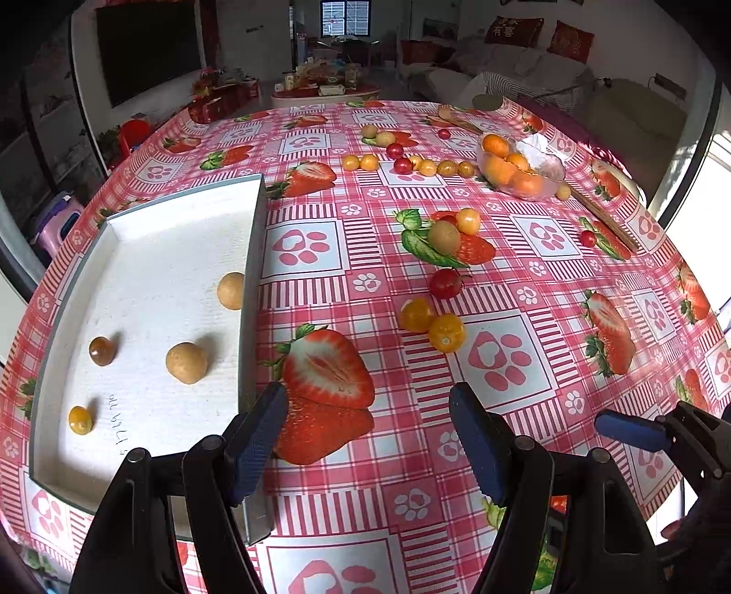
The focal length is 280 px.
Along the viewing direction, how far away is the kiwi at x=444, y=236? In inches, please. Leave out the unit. 8.2
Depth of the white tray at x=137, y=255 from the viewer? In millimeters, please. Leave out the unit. 216
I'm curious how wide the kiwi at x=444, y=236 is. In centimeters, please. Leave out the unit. 2.7
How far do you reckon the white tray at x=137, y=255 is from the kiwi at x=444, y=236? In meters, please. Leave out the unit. 0.298
